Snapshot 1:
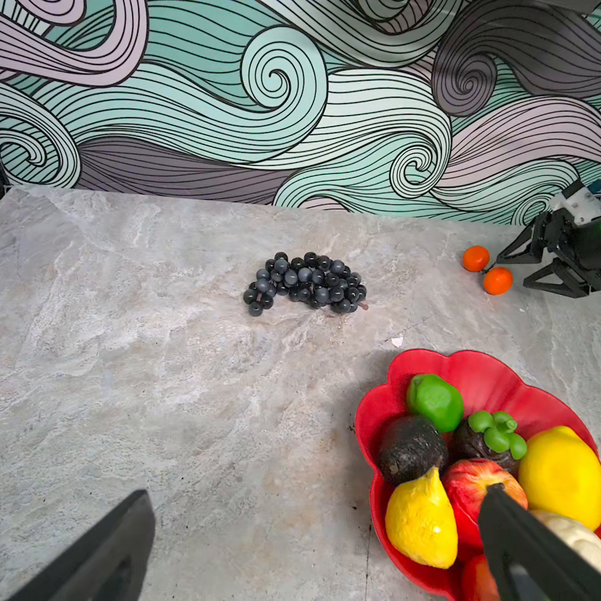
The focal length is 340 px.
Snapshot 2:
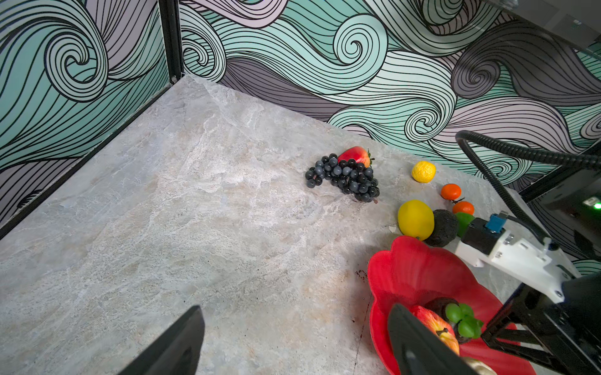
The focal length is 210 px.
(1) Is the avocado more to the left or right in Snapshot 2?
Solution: Right.
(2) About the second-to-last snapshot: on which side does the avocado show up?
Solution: Right.
